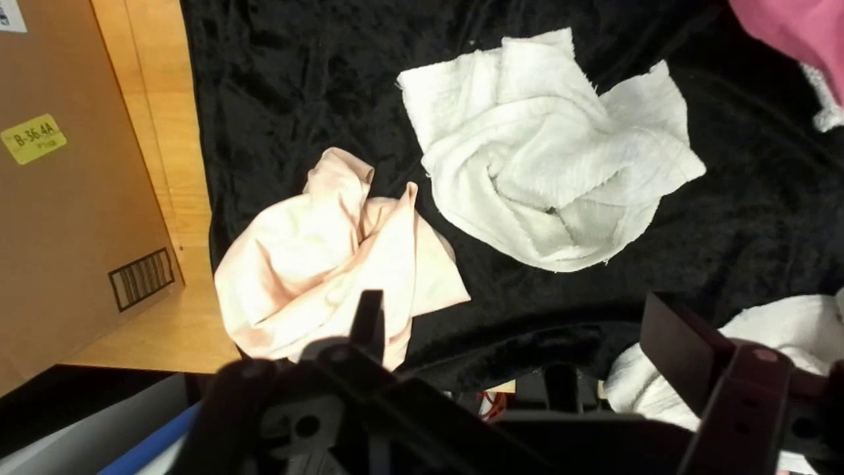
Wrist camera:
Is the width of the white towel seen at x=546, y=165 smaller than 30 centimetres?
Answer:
yes
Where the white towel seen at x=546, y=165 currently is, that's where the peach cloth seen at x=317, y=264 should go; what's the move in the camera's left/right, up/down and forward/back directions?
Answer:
right 17.8 centimetres, up 7.5 centimetres, back 4.4 centimetres
